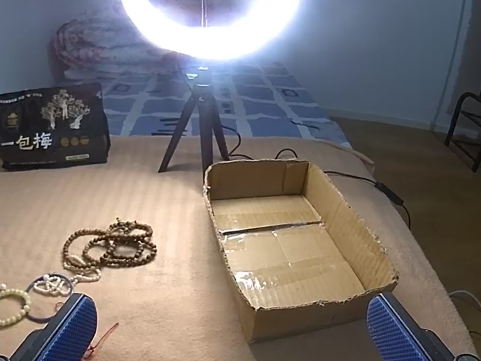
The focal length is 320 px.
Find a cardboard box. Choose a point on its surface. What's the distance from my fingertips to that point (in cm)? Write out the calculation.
Where the fingertips would meet: at (234, 290), depth ≈ 12.9 cm
Cardboard box: at (306, 265), depth ≈ 38.4 cm
Ahead = object depth − fingertip depth = 38.4 − 12.9 = 25.5 cm
Right of the fingertips ≈ 9.1 cm
Down from the fingertips ≈ 4.2 cm
Distance = √(ahead² + right² + down²) = √(25.5² + 9.1² + 4.2²) = 27.4 cm
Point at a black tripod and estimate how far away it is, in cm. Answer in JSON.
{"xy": [202, 100], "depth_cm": 47.2}
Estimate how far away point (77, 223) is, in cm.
42.9
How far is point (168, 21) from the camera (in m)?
0.402
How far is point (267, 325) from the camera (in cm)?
27.6
